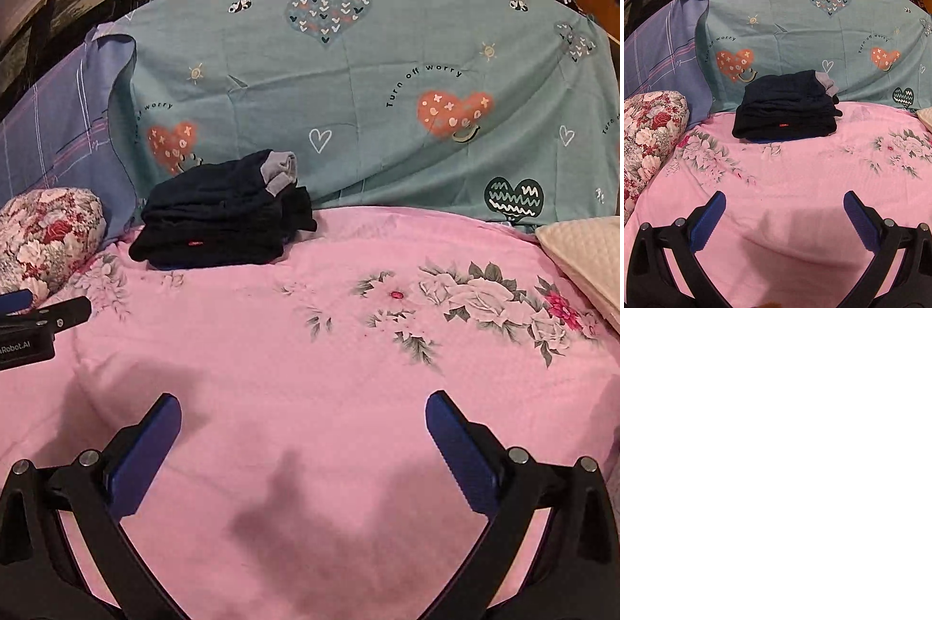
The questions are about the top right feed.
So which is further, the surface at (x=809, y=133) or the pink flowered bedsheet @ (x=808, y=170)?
The surface at (x=809, y=133).

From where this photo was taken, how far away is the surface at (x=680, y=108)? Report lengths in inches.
16.8 in.

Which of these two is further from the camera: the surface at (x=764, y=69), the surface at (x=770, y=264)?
The surface at (x=764, y=69).

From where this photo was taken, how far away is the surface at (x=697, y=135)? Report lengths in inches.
16.4 in.

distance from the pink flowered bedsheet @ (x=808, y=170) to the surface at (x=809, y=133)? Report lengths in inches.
4.1 in.

